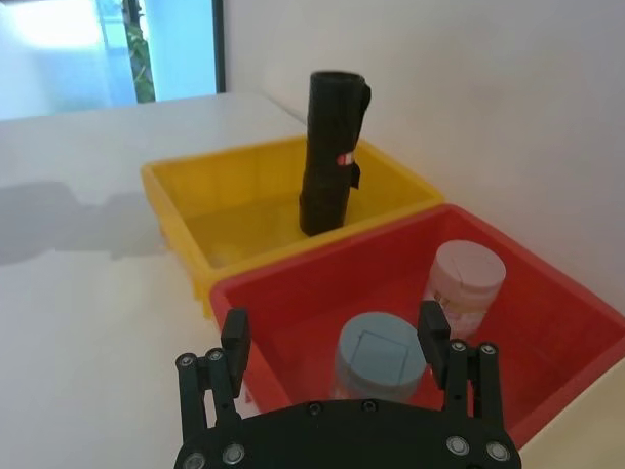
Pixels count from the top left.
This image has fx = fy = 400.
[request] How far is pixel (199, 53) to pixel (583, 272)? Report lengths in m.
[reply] 0.859 m.
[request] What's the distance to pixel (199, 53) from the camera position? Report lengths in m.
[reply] 0.902 m.
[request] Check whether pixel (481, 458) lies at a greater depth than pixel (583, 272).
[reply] Nope.
